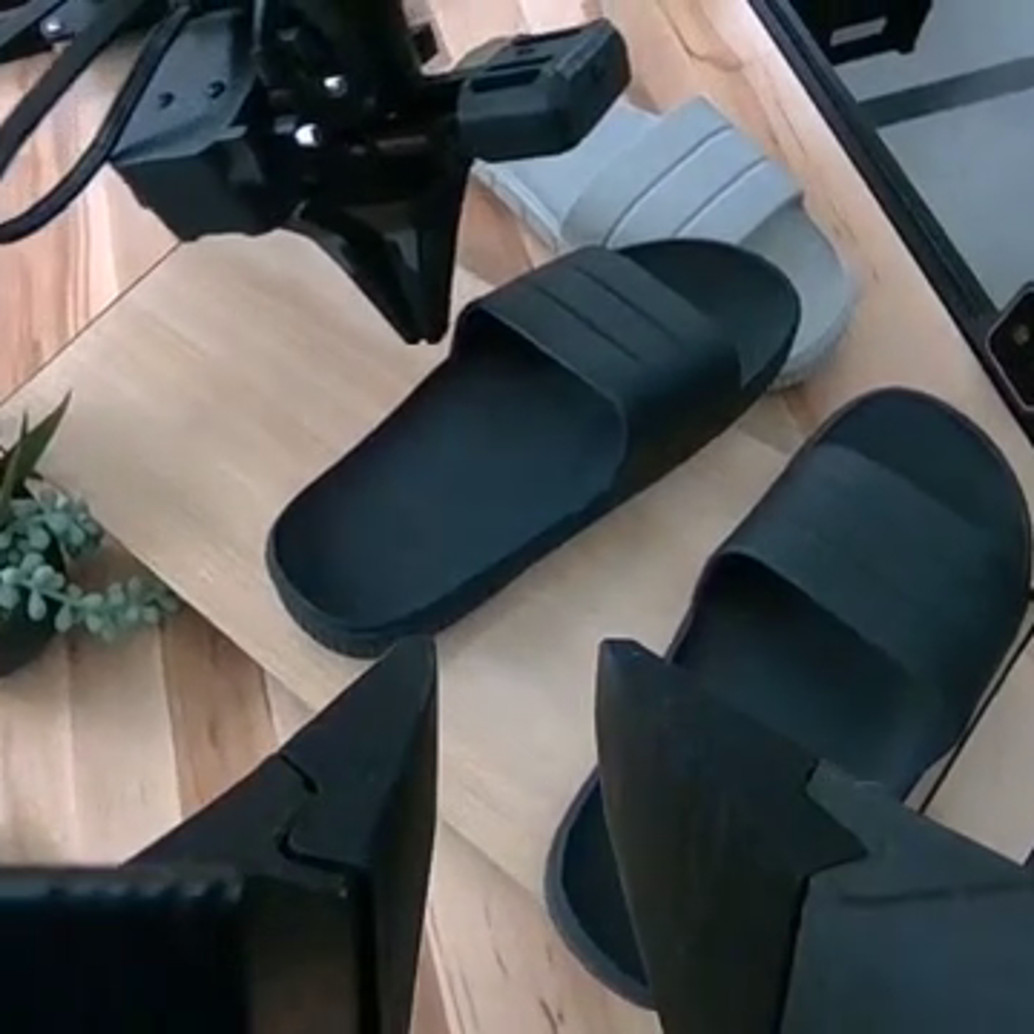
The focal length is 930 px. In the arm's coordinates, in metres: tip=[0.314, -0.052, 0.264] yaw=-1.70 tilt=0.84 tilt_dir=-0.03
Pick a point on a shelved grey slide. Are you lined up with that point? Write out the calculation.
Shelved grey slide: pixel (667, 173)
Going straight down, the gripper lands at: (559, 888)
Error right in the image ≈ 0.068 m
Error up in the image ≈ 0.310 m
Image right, in the arm's axes = (cos(yaw), sin(yaw)) = (cos(-1.70), sin(-1.70)) = (-0.129, -0.992)
Image up, in the arm's axes = (-sin(yaw), cos(yaw)) = (0.992, -0.129)
Move = error right · image right + error up · image up = 0.068 · (-0.129, -0.992) + 0.310 · (0.992, -0.129) = (0.299, -0.107) m
Goal = tip + move = (0.314, -0.052) + (0.299, -0.107) = (0.613, -0.159) m
Distance to move = √(0.299² + (-0.107)²) = 0.318 m
Lined up (within 0.02 m)? 0.318 ≥ 0.02, so no
